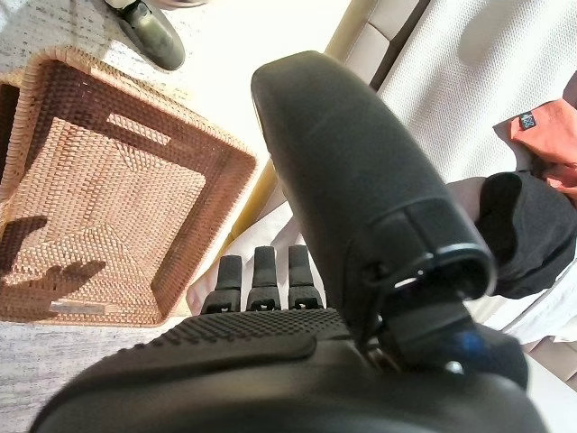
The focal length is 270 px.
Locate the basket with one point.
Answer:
[117,207]

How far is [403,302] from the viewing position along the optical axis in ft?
0.15

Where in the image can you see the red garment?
(544, 135)

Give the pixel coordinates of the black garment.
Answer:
[532,244]

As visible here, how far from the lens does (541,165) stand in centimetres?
42.8
